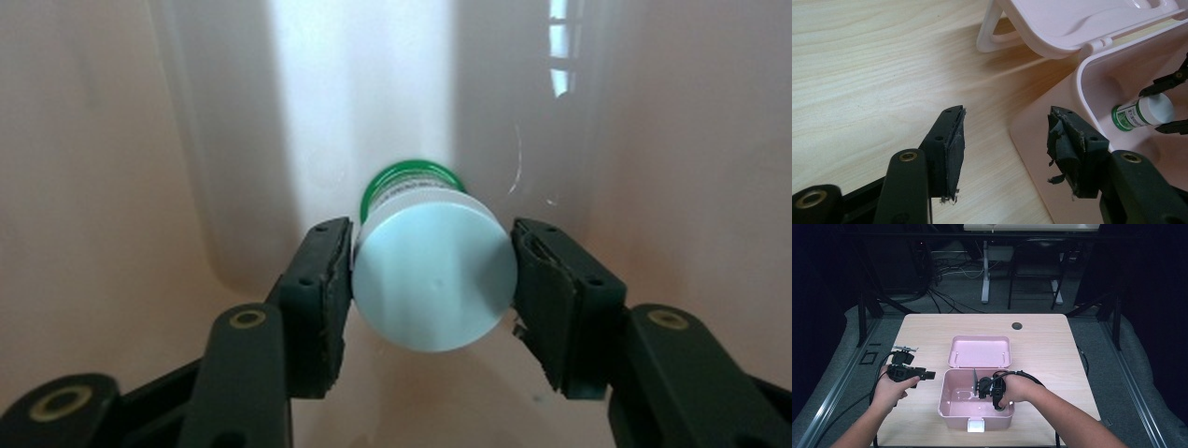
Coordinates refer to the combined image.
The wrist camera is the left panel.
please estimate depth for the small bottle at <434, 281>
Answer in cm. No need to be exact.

8 cm

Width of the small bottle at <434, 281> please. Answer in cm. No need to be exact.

3 cm

